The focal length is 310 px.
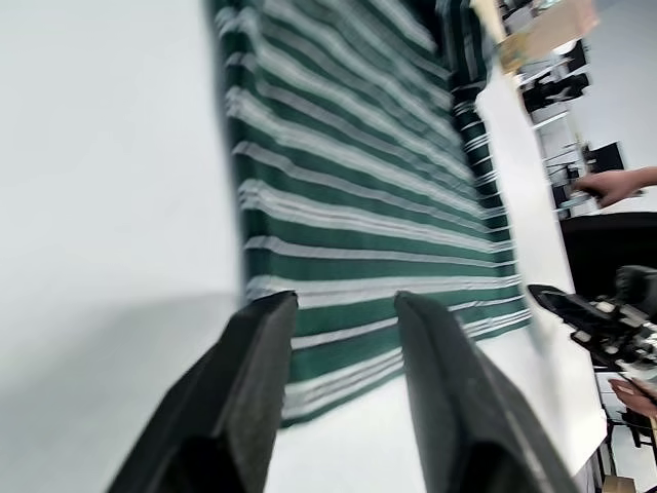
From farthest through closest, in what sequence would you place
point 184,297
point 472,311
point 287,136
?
point 472,311, point 287,136, point 184,297

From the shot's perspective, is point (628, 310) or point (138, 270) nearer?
point (138, 270)

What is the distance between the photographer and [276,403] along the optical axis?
0.255 feet

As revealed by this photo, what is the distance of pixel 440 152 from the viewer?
29.6 cm

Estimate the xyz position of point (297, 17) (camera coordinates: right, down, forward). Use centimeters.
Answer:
(-2.1, -13.5, 16.7)

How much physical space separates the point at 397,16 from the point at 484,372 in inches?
13.24

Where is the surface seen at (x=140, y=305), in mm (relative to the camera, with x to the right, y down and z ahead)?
(-59, 11, 94)

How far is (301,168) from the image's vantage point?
0.493 ft

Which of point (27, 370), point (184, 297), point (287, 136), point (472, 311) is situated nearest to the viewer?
point (27, 370)

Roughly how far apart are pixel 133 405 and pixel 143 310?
0.087 ft

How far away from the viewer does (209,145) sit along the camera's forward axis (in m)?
0.120

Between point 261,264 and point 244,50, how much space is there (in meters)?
0.093

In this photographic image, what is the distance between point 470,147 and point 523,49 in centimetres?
46.8

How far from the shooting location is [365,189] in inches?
7.47

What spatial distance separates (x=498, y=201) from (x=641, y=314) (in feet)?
0.586

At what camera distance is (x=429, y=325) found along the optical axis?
7.1 cm

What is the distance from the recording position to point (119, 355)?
0.088 meters

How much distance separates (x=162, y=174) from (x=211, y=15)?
7.9 cm

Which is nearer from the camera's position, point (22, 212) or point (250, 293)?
point (22, 212)

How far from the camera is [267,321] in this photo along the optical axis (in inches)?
2.82

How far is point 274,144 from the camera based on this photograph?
0.459 ft

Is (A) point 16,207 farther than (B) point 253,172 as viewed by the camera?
No

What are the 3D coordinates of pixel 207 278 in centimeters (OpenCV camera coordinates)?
(-4.5, 0.3, 10.9)
